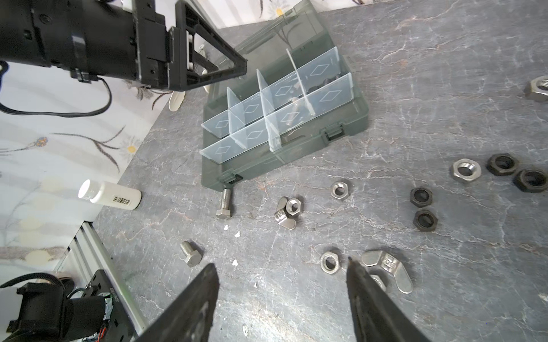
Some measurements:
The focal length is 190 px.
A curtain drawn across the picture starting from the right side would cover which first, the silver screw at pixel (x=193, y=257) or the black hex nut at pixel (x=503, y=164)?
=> The black hex nut.
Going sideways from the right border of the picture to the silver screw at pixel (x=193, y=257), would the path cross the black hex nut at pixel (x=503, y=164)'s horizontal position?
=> Yes.
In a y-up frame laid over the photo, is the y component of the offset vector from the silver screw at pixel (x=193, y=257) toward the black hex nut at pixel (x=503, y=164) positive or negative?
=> Positive.
